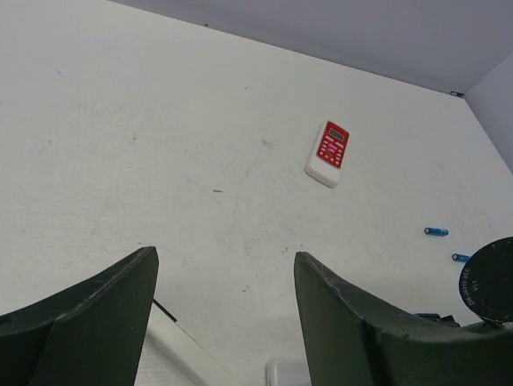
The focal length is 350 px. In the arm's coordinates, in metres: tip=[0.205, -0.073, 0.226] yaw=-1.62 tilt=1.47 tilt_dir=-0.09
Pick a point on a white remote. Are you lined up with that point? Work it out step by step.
White remote: at (323, 164)
Spot straight below the gripper: (145, 355)
Error right in the image ≈ 0.214 m
Error up in the image ≈ 0.281 m
Image right, in the arm's axes = (cos(yaw), sin(yaw)) = (cos(-1.62), sin(-1.62)) = (-0.049, -0.999)
Image up, in the arm's axes = (-sin(yaw), cos(yaw)) = (0.999, -0.049)
Move = error right * image right + error up * image up = 0.214 * (-0.049, -0.999) + 0.281 * (0.999, -0.049) = (0.270, -0.228) m
Target = tip + move = (0.205, -0.073) + (0.270, -0.228) = (0.475, -0.301) m
Length of the move = sqrt(0.270^2 + (-0.228)^2) = 0.353 m
Lined up (within 0.02 m)? 0.353 >= 0.02, so no
